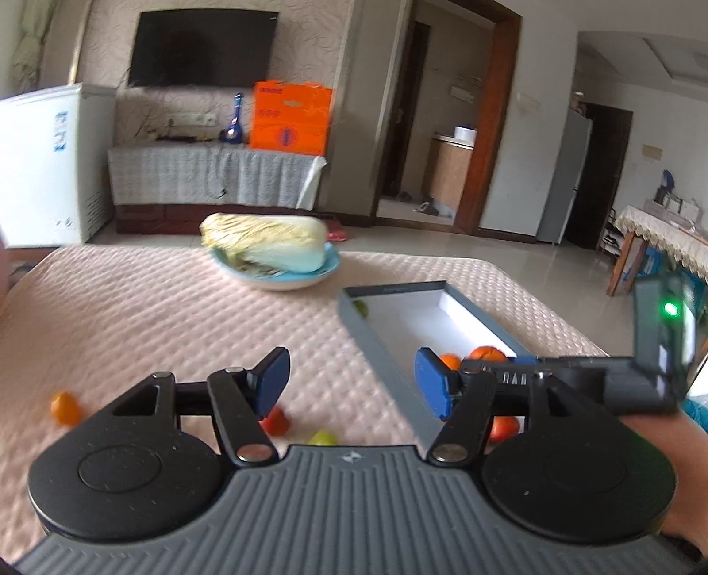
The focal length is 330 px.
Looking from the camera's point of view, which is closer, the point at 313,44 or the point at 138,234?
the point at 138,234

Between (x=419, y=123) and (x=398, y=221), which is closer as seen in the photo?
(x=398, y=221)

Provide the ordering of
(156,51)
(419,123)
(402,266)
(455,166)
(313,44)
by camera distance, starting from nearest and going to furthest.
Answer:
(402,266)
(156,51)
(313,44)
(455,166)
(419,123)

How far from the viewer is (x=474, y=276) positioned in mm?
643

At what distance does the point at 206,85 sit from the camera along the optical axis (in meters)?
1.627

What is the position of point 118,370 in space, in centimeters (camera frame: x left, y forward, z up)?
(23.7, 26.2, -9.4)

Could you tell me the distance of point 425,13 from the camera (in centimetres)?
270.7

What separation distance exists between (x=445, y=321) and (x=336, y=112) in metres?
1.917

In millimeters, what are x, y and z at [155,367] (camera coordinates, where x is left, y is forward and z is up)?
(201, 284, -91)

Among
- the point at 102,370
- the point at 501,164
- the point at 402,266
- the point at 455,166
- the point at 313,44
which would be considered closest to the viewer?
the point at 102,370

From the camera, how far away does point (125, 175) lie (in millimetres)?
1434

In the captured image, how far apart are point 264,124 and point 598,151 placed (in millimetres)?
4115

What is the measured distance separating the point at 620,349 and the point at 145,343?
223.7 centimetres

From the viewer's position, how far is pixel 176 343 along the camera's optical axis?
0.324m

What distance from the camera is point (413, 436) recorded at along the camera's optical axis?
0.273m

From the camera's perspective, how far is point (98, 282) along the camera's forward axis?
0.380 meters

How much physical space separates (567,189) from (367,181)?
2.288 m

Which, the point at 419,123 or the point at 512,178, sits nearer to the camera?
the point at 512,178

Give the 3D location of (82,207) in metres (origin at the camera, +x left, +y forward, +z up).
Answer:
(1.416, 1.270, 0.366)

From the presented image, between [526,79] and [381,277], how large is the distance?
2.740 meters

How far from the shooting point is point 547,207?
2924mm

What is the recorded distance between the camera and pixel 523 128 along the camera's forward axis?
2.396 m

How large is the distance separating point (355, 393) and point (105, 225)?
206.3 centimetres
